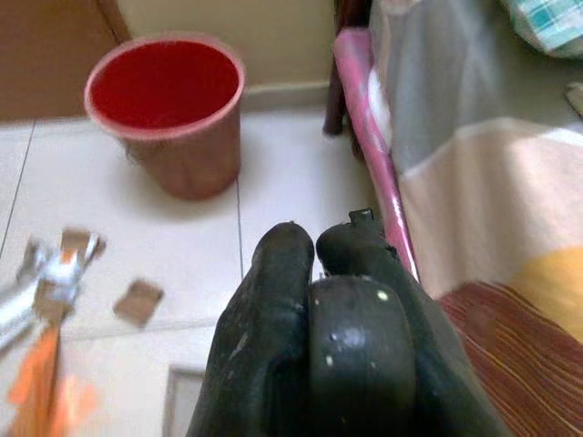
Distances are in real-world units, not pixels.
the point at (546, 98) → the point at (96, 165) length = 37.7 inches
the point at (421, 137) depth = 18.4 inches
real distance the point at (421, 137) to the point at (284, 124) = 22.9 inches
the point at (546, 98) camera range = 12.8 inches
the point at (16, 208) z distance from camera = 35.5 inches
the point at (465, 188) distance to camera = 15.3 inches
